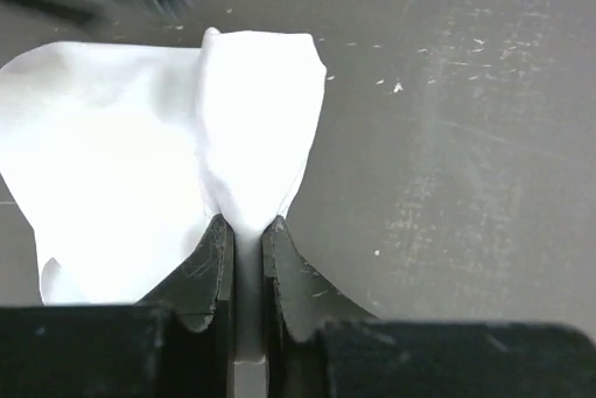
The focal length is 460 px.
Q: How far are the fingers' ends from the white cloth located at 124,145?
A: 52 mm
